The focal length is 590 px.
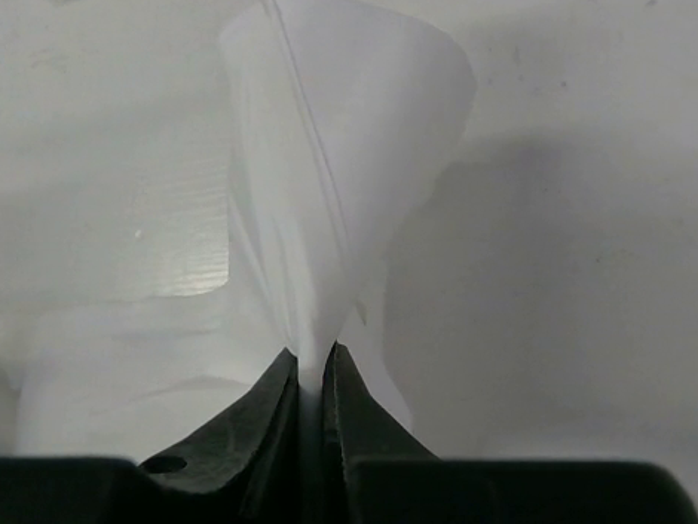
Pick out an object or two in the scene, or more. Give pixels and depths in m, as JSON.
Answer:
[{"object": "sheet", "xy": [340, 126], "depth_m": 0.160}]

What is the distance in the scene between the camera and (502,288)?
23.0 cm

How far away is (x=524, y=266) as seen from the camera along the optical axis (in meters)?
0.23

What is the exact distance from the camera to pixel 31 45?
333mm

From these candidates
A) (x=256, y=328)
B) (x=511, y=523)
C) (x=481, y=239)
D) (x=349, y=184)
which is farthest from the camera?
(x=256, y=328)

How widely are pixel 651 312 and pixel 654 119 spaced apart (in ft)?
0.23

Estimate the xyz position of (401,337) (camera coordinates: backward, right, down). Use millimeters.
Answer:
(-241, 22, 31)

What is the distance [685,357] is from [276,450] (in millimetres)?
178

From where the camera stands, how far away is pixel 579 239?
0.22 metres

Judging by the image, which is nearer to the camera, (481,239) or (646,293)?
(646,293)

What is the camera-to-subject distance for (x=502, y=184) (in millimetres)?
234

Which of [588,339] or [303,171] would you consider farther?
[588,339]

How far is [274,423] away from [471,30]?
206 mm

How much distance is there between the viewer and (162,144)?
0.963ft

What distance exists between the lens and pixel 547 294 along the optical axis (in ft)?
0.73

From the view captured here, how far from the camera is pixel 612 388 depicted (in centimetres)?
21.2

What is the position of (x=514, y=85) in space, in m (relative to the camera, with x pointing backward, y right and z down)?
(-0.237, 0.066, -0.071)
